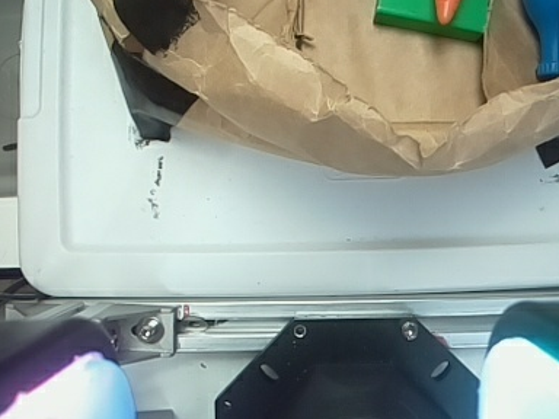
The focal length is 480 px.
the surface at [242, 352] observed depth (centimetres) ... 28.3
direct distance the surface at [242, 352]–the surface at [73, 274] (centimetres) ... 11.0
measured distance the surface at [463, 25] to the surface at [274, 220] (centimetres) ... 15.3
